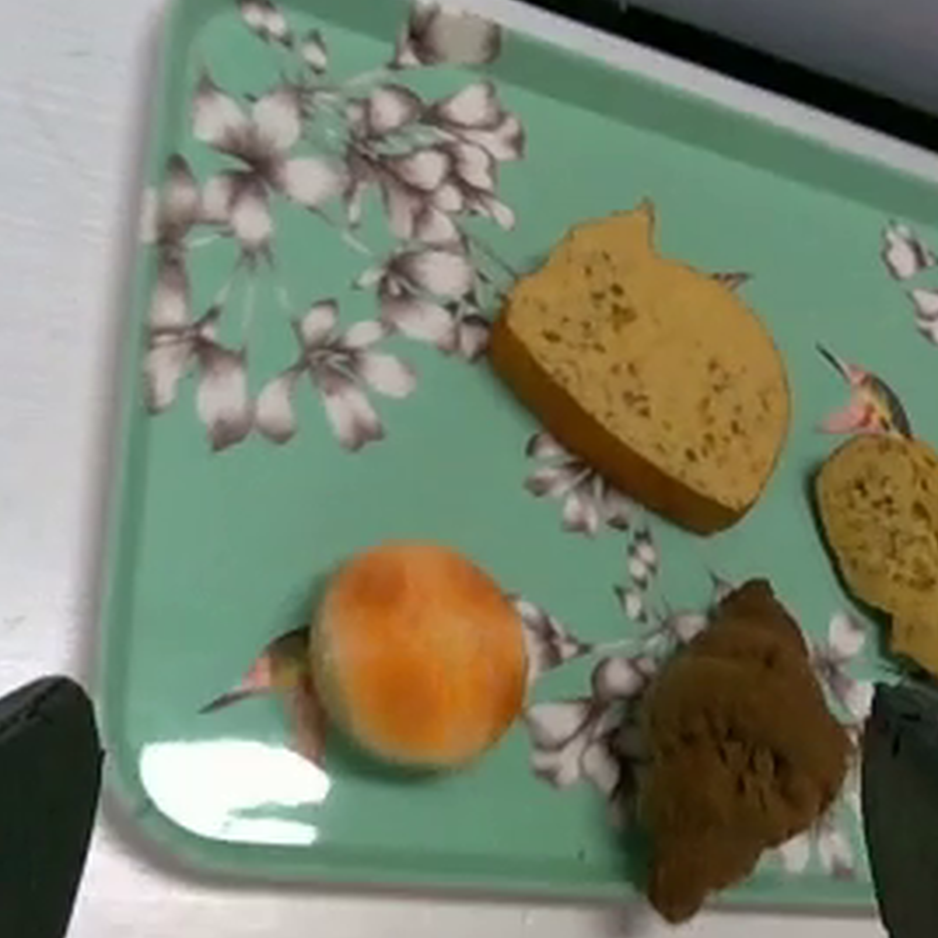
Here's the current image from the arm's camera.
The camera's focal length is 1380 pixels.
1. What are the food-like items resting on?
A green tray with a floral pattern
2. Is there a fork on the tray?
No, there isn't one.
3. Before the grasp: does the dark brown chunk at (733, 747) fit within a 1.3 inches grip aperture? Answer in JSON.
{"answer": false}
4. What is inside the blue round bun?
The round bun is orange-brown, not blue, and its inside can't be seen.
